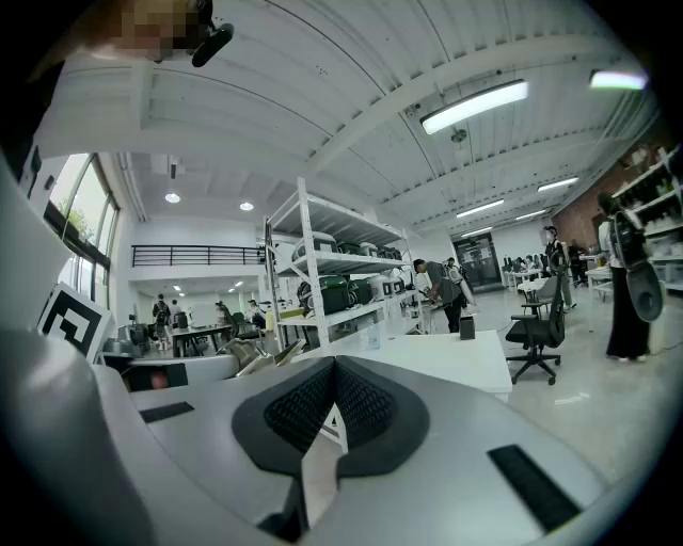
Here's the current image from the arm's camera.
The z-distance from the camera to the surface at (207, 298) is 4.19 m.
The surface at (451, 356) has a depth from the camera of 0.64 m.
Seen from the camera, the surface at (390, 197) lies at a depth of 2.96 m.
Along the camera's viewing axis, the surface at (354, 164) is 1.98 m out.
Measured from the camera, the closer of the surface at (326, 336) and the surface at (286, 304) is the surface at (326, 336).
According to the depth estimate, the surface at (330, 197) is 2.32 m from the camera.
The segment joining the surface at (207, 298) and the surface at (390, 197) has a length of 5.69 m.
